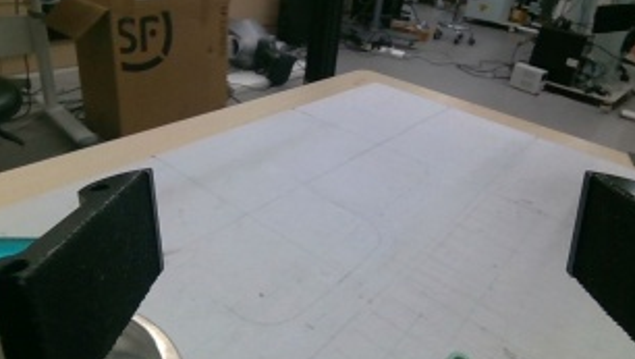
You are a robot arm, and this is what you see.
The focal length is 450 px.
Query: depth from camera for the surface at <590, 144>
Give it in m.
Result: 0.61 meters
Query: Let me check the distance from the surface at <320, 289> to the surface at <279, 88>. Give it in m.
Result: 2.28 meters
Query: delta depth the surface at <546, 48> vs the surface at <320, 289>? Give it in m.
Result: 2.64 meters
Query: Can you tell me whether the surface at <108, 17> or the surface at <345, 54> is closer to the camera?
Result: the surface at <108, 17>
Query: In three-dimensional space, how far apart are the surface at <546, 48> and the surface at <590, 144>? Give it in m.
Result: 2.74 meters
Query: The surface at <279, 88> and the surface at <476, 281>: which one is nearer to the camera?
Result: the surface at <476, 281>
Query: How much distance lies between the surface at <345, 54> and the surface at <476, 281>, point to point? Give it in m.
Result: 3.12 meters
